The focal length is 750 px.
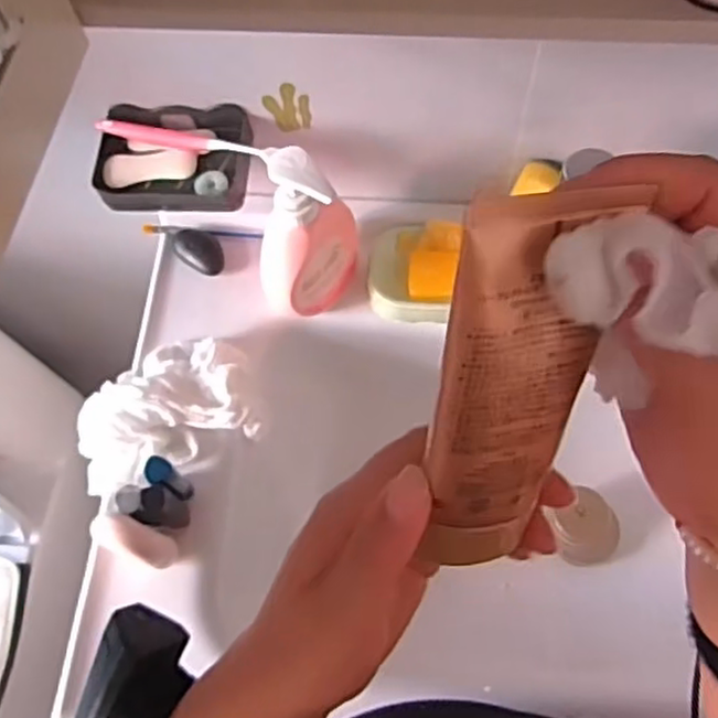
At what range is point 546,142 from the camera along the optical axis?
652mm

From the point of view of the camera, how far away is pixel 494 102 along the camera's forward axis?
65.7 cm

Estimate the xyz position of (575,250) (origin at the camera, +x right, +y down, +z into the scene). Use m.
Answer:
(0.056, -0.028, 0.190)

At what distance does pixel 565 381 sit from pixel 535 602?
59.8 cm

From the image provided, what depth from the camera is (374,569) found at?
0.252m

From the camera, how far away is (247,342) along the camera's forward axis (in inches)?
29.04

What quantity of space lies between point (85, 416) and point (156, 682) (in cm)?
42.9

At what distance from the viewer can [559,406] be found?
23.6 cm

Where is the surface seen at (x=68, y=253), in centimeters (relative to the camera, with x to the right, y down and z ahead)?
(-42.9, -16.0, 110.5)

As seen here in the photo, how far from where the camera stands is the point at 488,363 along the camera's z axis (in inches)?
8.43

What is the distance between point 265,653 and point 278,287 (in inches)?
16.52

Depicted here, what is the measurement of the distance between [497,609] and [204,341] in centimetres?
40.0

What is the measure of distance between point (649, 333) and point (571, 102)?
505mm

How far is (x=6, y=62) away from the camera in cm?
38.4

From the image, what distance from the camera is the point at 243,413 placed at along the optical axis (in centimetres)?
69.2

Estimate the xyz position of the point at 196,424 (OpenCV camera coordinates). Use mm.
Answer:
(-148, 57, 688)

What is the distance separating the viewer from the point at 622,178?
20.2 centimetres
